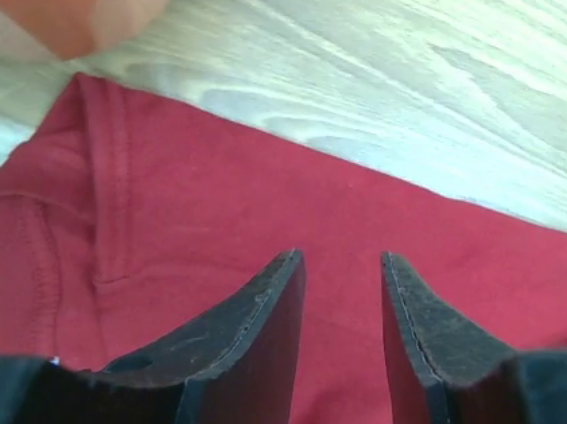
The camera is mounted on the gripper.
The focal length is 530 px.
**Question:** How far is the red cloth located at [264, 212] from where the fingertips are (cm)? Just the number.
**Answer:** 11.8

